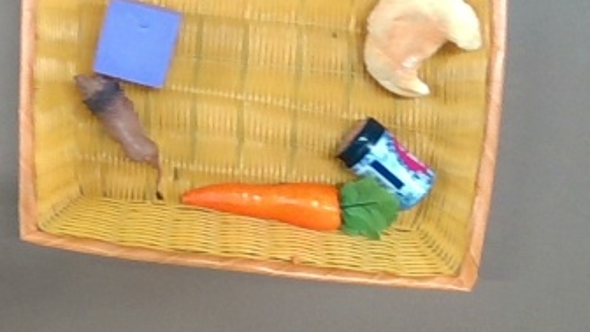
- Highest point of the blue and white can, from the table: 2 in.
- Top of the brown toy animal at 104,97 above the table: 3 in.
